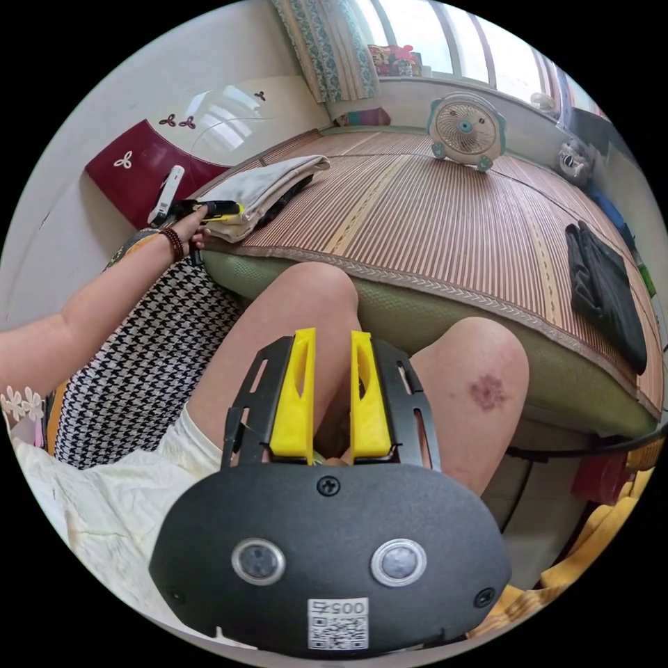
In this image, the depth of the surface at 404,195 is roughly 15 inches.
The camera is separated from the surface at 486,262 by 10 inches.
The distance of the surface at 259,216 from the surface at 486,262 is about 20 inches.
